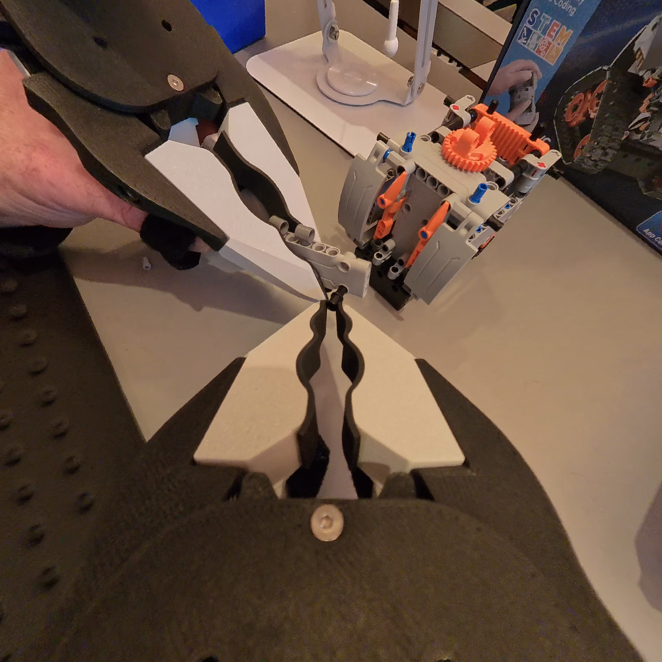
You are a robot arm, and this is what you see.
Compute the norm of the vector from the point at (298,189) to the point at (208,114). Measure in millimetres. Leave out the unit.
51

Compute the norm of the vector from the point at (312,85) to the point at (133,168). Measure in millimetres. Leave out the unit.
326

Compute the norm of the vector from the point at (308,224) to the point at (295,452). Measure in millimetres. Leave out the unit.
122

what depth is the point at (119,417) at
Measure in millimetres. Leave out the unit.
171

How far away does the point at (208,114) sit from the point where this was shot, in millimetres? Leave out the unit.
130

